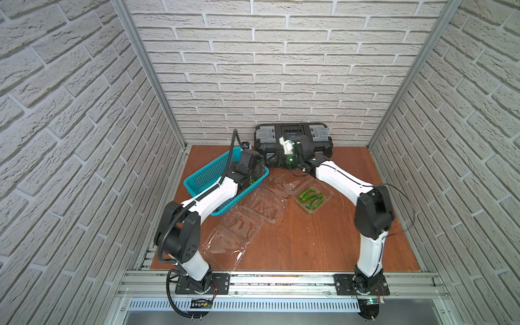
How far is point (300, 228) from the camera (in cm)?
90.6
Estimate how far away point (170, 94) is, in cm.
100.9
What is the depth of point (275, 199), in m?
0.953
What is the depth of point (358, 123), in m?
1.153
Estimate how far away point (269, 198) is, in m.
0.973
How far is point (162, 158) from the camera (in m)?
1.032
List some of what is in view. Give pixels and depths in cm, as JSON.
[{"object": "clear clamshell container with peppers", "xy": [230, 238], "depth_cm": 83.4}]
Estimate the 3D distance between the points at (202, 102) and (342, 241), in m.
0.971
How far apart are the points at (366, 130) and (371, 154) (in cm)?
17.9
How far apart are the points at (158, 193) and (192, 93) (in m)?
0.541
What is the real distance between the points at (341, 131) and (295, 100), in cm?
36.8
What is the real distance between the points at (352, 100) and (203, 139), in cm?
90.0
